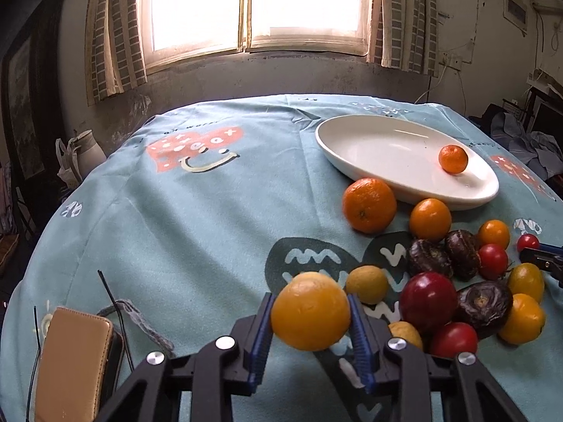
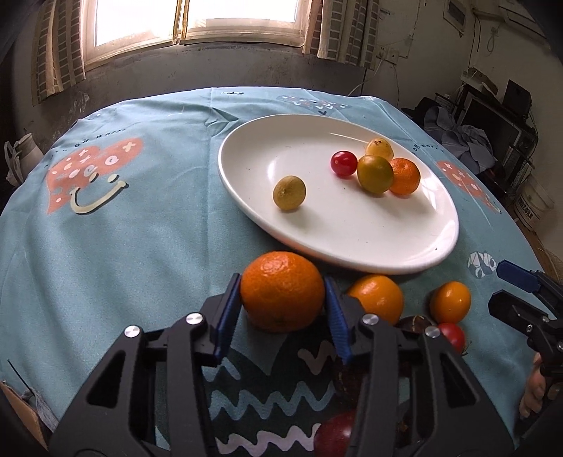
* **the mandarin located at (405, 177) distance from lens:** 20.5cm.
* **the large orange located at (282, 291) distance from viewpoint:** 9.8cm.
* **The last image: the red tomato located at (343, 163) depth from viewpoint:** 21.4cm.
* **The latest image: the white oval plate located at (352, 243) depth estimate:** 16.6cm.
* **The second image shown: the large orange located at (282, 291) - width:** 4.4cm.
